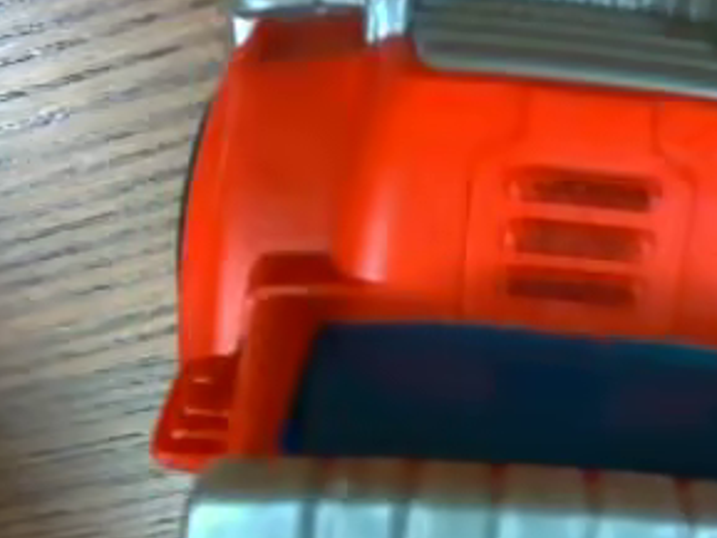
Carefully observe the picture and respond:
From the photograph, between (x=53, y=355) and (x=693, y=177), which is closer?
(x=693, y=177)

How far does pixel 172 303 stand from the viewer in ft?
0.360

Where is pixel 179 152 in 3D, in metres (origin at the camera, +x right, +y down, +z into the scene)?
(-0.020, -0.014, 0.101)

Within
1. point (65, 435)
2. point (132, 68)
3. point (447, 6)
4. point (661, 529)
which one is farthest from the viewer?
point (65, 435)

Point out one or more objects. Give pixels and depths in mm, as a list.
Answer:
- truck (542, 236): 51 mm

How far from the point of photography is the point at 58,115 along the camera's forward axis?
0.334ft

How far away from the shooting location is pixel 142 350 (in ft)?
0.372

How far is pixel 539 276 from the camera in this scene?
51mm

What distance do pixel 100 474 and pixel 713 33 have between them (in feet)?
0.335

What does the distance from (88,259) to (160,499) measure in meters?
0.038

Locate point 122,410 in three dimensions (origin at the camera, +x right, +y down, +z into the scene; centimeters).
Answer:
(-3.2, 2.0, 11.8)

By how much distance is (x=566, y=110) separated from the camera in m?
0.051

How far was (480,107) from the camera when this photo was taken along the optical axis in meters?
0.052

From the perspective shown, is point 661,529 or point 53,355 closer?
point 661,529

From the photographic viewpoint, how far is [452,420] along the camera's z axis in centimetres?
4.7

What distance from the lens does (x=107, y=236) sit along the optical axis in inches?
4.22

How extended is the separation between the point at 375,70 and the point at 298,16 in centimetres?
1.1
